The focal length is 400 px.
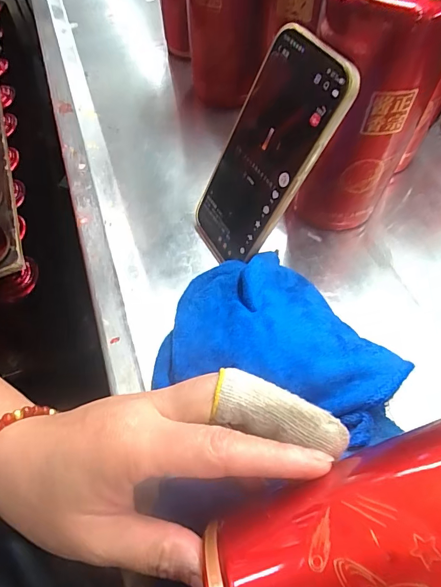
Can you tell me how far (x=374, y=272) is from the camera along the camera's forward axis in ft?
1.10

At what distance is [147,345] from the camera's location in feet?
0.96

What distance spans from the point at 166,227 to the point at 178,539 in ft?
0.86

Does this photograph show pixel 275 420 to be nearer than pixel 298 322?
Yes

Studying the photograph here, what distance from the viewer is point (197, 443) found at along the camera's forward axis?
0.530 feet

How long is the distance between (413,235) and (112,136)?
320 millimetres

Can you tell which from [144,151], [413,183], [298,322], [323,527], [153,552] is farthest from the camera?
[144,151]

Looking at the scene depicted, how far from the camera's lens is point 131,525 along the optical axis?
0.17 m

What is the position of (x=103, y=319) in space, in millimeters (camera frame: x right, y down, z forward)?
(-90, 21, 308)

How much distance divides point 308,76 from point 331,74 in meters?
0.02

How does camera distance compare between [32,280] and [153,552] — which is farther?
[32,280]

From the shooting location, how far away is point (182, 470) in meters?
0.16

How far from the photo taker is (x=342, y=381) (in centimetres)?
24.0

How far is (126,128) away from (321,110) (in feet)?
0.86

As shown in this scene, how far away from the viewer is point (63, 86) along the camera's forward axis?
49.3 centimetres

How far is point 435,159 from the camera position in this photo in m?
0.40

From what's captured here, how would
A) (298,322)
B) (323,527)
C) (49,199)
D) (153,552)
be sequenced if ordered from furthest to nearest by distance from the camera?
1. (49,199)
2. (298,322)
3. (153,552)
4. (323,527)

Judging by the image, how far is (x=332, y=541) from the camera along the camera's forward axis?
0.14 metres

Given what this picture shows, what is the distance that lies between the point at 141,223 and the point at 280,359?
20.1cm

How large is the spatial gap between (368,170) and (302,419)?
202 millimetres

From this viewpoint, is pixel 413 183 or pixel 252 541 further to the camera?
pixel 413 183

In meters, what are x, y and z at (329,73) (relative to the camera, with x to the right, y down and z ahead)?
(0.063, -0.127, 0.242)

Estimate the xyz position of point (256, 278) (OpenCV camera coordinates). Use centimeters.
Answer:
(2.6, -1.0, 29.1)
